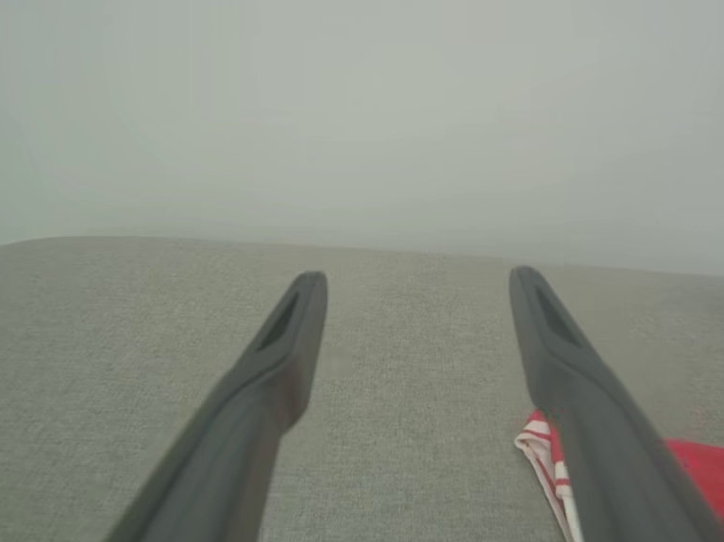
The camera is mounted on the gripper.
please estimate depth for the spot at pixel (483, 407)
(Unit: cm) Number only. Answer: 29.5
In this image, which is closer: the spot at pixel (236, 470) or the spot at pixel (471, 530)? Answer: spot at pixel (236, 470)
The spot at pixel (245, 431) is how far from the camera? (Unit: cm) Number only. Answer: 7.2
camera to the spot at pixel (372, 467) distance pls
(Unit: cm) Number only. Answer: 26.4
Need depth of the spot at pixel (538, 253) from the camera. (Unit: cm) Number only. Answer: 66.8
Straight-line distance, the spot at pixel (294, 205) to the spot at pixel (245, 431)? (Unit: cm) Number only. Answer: 61.3
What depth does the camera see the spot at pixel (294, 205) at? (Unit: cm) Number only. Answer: 67.0
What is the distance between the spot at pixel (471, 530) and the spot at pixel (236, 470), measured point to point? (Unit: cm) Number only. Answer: 20.7
